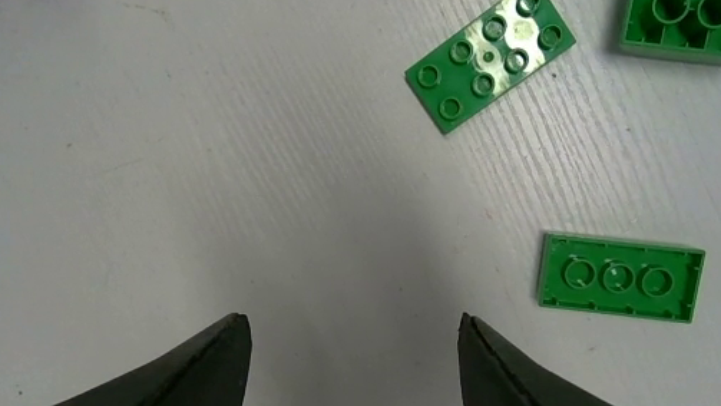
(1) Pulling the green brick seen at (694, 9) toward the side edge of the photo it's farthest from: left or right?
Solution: Left.
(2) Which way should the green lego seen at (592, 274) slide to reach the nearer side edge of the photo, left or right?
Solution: Right.
